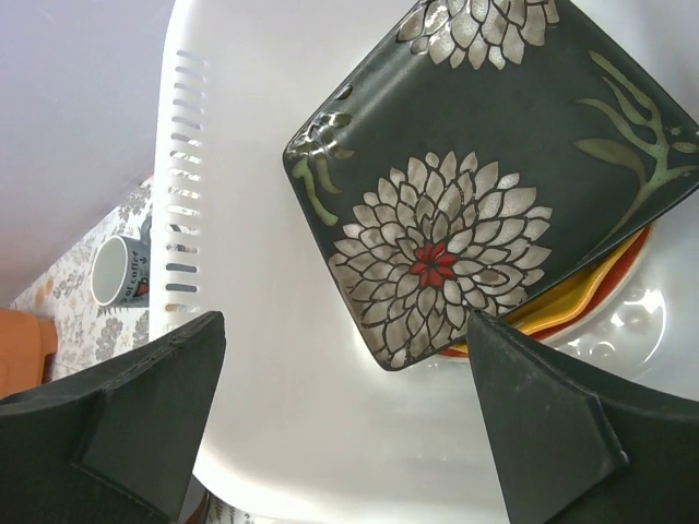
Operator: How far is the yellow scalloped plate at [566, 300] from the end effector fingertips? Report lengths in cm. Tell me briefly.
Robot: 12.6 cm in a straight line.
